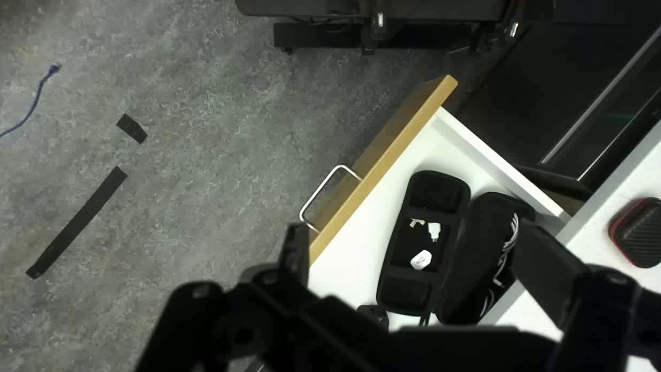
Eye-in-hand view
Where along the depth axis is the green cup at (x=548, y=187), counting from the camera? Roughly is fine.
There isn't a green cup in this view.

